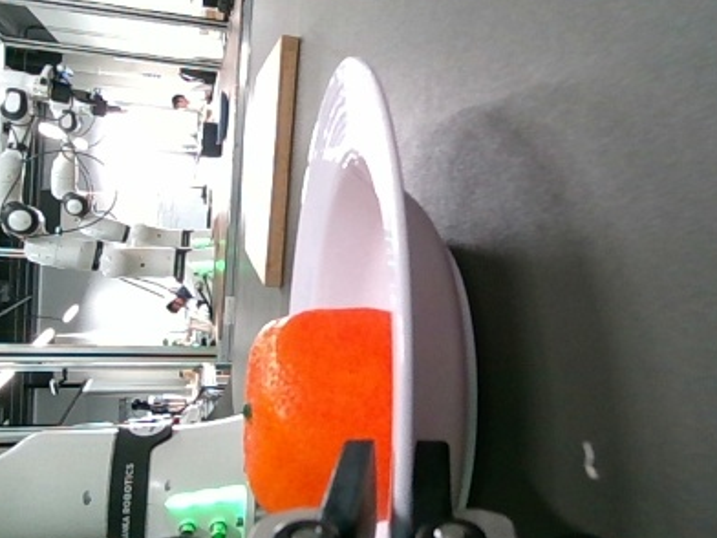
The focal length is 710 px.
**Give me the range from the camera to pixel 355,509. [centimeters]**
About 13.5 centimeters.

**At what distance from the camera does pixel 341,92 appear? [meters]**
About 0.234 meters.

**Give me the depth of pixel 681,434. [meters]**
About 0.117 meters.

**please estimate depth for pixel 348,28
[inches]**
About 16.8 inches.

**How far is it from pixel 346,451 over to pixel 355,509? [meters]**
About 0.022 meters.

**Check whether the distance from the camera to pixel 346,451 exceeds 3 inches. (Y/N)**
Y.

